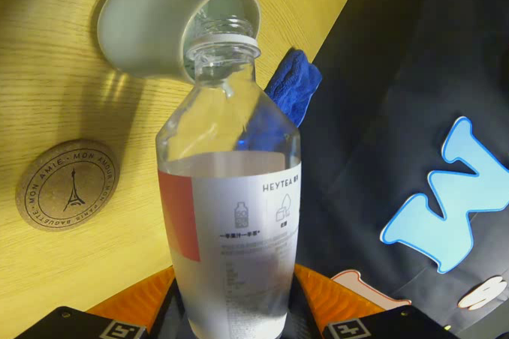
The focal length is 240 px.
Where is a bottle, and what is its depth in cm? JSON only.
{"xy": [227, 141], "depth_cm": 8.1}
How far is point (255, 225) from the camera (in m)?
0.08
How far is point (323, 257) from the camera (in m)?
0.53
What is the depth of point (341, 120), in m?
0.46
